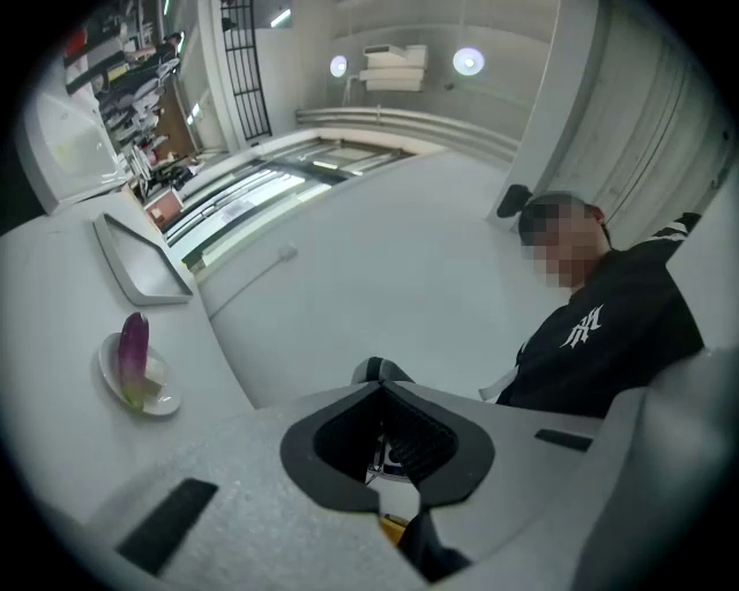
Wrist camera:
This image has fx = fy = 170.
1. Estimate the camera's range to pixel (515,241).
Maybe 110 cm.
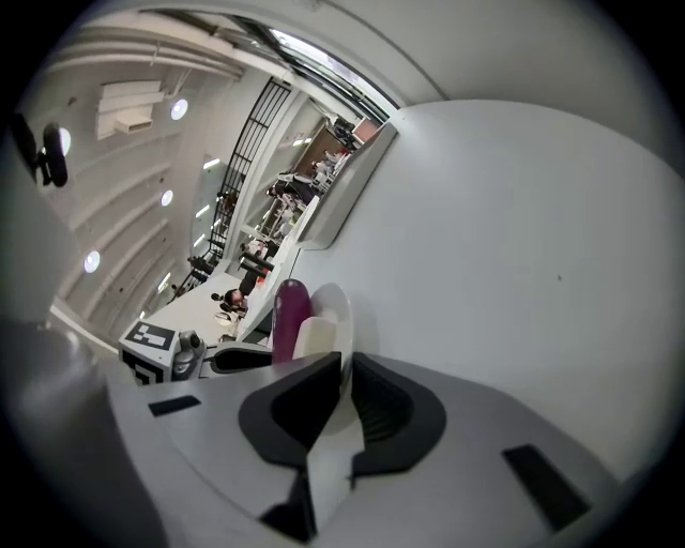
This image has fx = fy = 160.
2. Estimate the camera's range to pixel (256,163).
Maybe 371 cm.
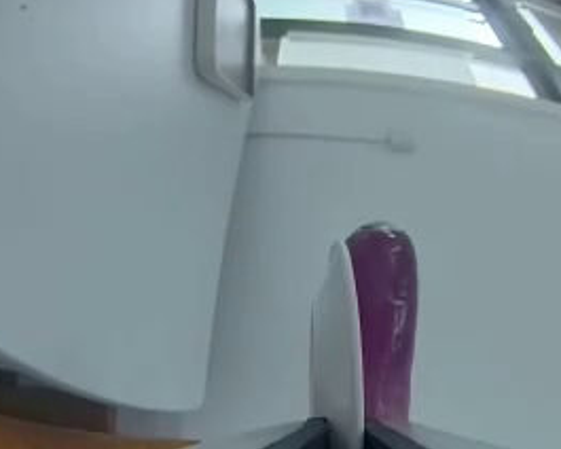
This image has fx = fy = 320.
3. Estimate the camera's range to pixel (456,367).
Maybe 72 cm.
